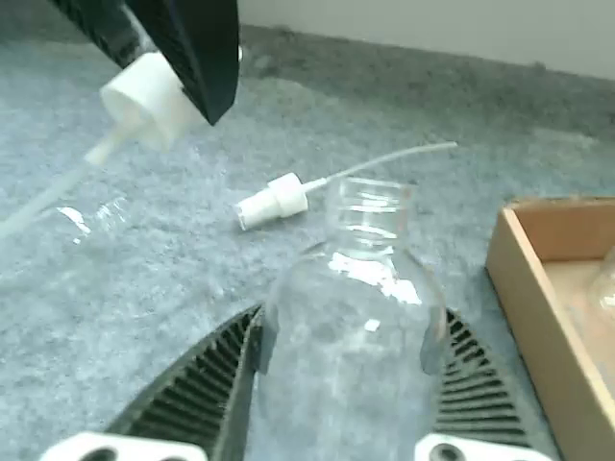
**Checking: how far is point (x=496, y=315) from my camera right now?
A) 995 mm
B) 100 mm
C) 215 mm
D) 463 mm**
C

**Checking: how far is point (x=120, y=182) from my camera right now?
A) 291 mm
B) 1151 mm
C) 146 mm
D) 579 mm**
A

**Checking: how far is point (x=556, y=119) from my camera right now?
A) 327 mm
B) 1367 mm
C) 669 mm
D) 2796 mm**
A

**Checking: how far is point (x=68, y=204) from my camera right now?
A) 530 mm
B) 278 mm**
B

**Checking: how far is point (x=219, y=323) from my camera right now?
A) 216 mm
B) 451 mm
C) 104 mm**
A

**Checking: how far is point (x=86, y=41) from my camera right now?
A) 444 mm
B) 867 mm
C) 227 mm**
A

